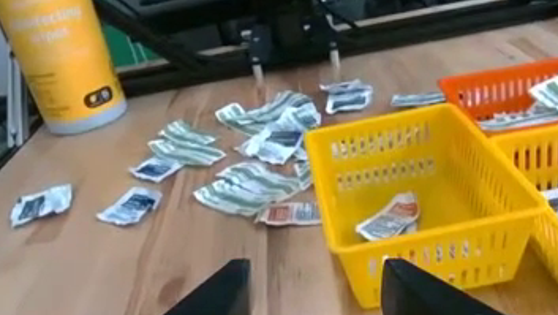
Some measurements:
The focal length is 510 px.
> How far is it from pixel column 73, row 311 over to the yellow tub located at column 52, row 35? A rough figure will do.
37 cm
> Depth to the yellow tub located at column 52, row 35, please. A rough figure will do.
60 cm
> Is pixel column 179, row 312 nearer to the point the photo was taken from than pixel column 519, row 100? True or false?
True
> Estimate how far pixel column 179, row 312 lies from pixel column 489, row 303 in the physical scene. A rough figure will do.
25 cm
